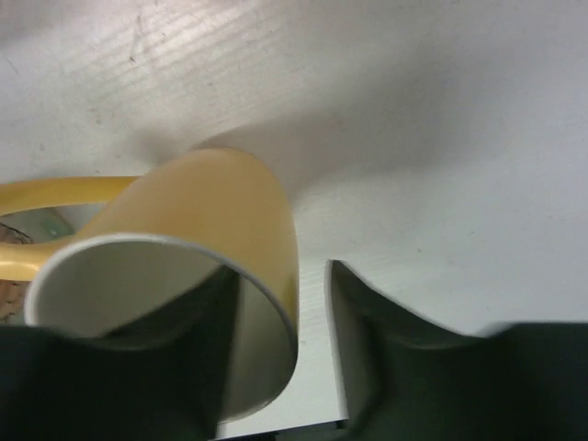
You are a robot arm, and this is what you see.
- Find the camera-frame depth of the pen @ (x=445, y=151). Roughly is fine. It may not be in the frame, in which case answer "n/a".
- n/a
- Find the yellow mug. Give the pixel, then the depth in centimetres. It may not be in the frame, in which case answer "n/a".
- (x=211, y=211), 10 cm
